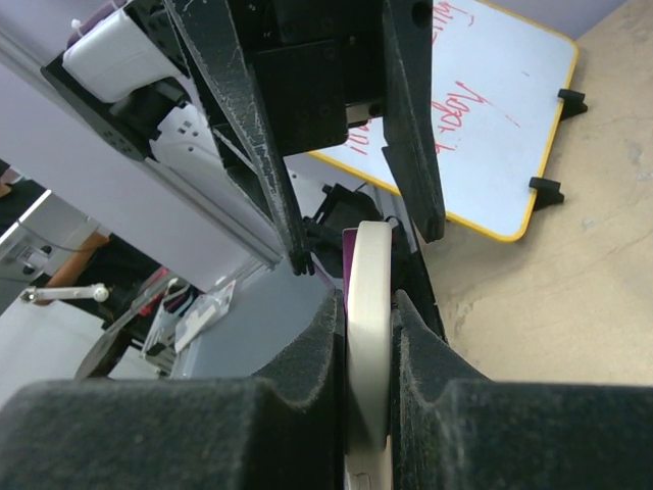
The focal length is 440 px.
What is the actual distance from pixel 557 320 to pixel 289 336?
0.42m

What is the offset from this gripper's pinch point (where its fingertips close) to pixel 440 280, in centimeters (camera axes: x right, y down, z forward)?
(12.1, 2.4, 36.9)

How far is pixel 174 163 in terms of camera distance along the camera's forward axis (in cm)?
52.5

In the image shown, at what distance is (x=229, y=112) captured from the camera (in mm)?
154

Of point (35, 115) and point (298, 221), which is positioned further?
point (35, 115)

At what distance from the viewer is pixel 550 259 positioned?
41.7 centimetres

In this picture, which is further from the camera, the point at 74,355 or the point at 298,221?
the point at 74,355

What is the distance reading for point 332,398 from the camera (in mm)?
76

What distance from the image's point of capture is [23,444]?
0.112 feet

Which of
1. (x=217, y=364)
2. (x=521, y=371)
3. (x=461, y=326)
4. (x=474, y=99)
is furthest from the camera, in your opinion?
(x=217, y=364)

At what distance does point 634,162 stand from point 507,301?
0.618 feet

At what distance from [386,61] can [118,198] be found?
911mm

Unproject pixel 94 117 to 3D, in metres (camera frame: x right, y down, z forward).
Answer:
(-0.236, -0.130, 0.482)

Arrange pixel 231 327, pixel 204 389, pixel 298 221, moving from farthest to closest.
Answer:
pixel 231 327, pixel 298 221, pixel 204 389

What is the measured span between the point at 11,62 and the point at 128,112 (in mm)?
346

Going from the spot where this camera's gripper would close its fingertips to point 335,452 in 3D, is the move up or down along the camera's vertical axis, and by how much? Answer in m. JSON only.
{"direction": "down", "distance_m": 0.021}

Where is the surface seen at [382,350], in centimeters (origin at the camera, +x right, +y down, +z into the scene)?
(1.4, 2.6, 10.8)

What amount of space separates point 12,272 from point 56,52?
682 mm

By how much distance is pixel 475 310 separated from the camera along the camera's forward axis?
44.9cm

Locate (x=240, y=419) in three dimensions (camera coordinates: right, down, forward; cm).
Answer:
(-0.7, 1.4, 3.7)

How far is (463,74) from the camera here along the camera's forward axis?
0.52 meters

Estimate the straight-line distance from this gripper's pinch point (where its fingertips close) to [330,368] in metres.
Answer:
0.07

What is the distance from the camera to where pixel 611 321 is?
1.097ft

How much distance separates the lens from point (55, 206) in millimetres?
1162

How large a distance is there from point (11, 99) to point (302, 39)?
2.896ft

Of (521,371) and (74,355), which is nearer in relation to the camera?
(521,371)

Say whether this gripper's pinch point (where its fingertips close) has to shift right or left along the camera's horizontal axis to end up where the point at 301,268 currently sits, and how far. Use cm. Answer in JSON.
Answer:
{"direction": "left", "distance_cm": 2.3}
